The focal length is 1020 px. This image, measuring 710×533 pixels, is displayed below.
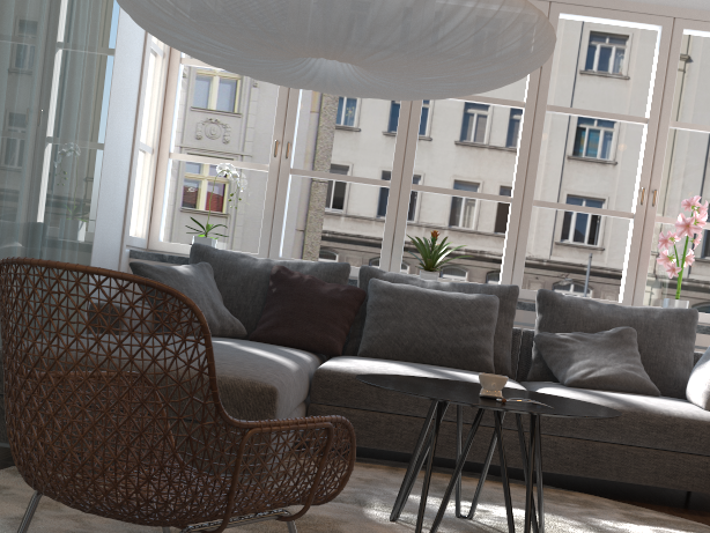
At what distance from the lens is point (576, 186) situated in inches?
2295

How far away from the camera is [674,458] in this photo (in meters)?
4.17

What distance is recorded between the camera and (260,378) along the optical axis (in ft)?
11.1

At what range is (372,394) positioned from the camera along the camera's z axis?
4.24m

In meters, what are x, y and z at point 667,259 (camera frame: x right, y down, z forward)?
(1.72, -0.04, 5.61)

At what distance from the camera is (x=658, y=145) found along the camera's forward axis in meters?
5.72

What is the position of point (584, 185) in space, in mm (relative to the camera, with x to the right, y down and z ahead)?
(12994, -4554, 58142)

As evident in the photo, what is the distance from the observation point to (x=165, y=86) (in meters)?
5.91

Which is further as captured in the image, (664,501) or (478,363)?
(478,363)

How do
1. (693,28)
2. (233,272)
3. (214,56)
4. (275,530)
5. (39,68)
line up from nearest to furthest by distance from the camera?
(275,530) → (214,56) → (39,68) → (233,272) → (693,28)

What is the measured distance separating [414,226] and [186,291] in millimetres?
56770

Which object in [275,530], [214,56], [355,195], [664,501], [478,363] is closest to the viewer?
[275,530]

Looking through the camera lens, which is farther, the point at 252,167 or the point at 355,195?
the point at 355,195

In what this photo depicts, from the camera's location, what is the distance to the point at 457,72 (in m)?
3.28

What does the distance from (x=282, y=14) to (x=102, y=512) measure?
1.53m

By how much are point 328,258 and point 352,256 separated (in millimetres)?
1478

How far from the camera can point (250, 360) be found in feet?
12.4

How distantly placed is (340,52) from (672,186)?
53.8 meters

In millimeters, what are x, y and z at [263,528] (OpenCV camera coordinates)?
(-271, 772, 2963)

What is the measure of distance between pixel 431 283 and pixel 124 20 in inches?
76.8

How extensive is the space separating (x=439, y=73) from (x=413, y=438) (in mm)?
1619

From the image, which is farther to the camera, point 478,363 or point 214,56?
point 478,363

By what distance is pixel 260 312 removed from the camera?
5.07 metres
